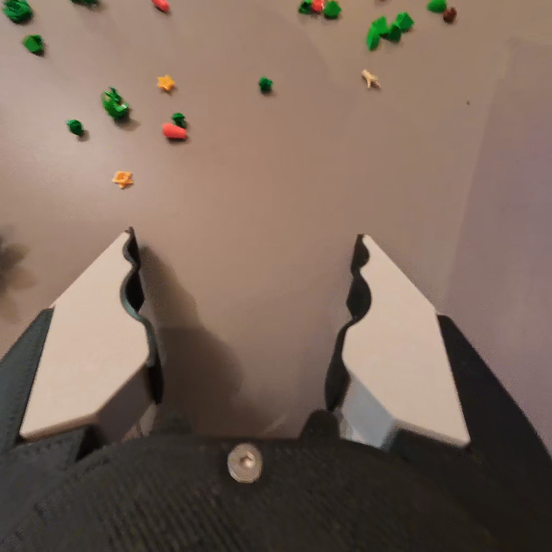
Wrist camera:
Give me the range from the camera to the surface at <537, 545>.
Answer: 0.052m
From this vantage point, how far off is the surface at <273, 448>?
Answer: 0.054m
Tell me the distance between the surface at <69, 386> and the surface at <273, 448>.
Answer: 0.046m
Distance of the surface at <49, 239> from the lens?
Answer: 0.142m
Tell me how far into the scene the surface at <47, 251> sits, measured from the camera.
Answer: 0.141m
Which is closer: the surface at <223, 293>, the surface at <486, 542>?
Answer: the surface at <486, 542>
